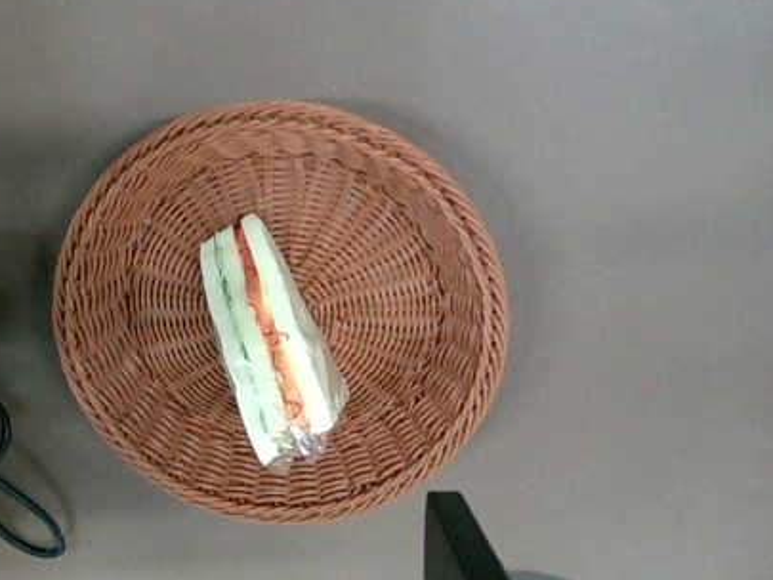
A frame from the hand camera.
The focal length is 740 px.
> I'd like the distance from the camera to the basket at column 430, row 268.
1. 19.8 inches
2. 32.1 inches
1.
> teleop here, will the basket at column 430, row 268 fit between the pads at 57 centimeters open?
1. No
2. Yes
2.
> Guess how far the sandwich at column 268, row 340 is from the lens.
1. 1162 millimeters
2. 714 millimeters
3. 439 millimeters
3.
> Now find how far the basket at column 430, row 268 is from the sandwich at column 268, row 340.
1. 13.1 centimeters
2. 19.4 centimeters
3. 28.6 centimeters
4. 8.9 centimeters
1.
